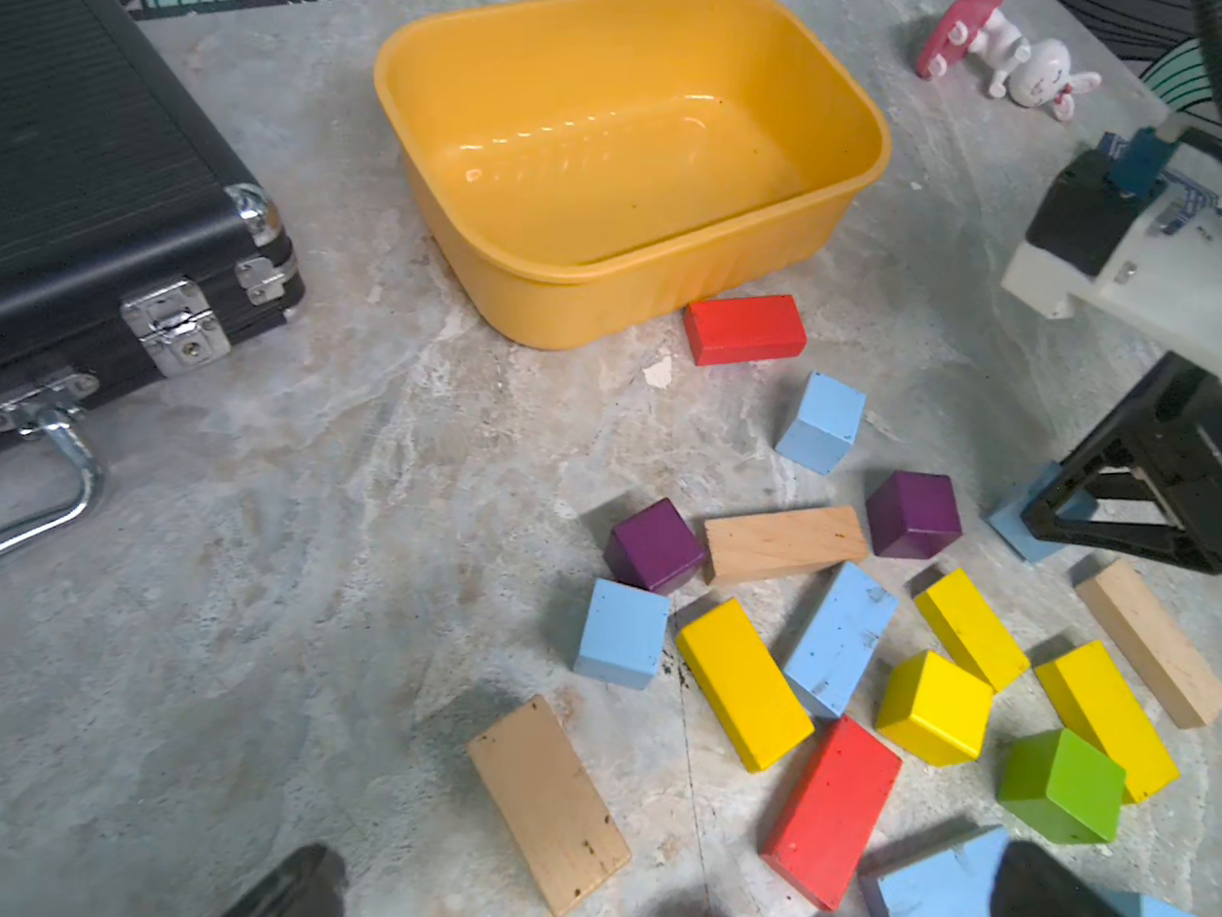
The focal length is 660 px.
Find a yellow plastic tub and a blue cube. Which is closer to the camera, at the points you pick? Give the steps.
Yellow plastic tub: pixel (642, 142), depth ≈ 40.2 cm
Blue cube: pixel (830, 410), depth ≈ 31.0 cm
Depths: 31.0 < 40.2
Closer: blue cube
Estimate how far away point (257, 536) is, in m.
0.26
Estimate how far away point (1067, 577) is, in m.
0.34
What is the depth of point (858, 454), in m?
0.34
